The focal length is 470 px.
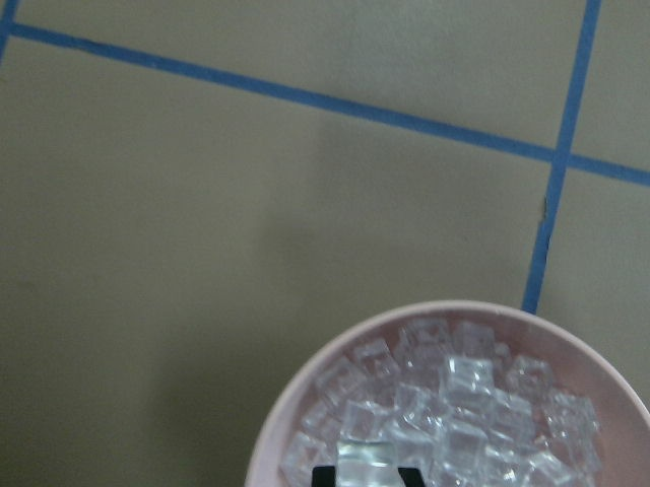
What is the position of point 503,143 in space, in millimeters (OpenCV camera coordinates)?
(123, -68, 325)

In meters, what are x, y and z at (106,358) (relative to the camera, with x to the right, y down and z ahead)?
(-0.150, 0.080, 0.321)

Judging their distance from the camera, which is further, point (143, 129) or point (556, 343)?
point (143, 129)

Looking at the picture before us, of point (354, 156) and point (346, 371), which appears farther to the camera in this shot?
point (354, 156)

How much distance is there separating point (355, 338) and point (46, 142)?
26.3 centimetres

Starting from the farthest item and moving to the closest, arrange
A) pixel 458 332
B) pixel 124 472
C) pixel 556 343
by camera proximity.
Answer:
pixel 124 472, pixel 458 332, pixel 556 343

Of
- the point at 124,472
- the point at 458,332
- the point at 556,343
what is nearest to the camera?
the point at 556,343

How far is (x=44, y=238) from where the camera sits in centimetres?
32.7

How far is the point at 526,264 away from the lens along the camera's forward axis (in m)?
0.320

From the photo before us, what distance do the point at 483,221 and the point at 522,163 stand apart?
4.9 cm

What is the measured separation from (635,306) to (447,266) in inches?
5.10

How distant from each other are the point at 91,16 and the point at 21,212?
14.9 cm

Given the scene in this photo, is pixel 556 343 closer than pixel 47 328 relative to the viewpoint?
Yes

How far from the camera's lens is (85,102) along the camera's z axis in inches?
13.08

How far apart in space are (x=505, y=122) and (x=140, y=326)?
28.8cm

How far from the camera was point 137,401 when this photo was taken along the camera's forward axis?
1.044ft

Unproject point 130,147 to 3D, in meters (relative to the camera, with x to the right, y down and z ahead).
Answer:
(-0.137, -0.066, 0.330)

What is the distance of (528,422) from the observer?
0.851 feet

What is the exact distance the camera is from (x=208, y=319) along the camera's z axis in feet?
1.053

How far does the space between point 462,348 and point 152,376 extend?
0.672 feet

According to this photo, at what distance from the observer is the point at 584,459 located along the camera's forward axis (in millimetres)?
256

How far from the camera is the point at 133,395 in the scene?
31.9 centimetres

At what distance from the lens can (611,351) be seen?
0.316 meters
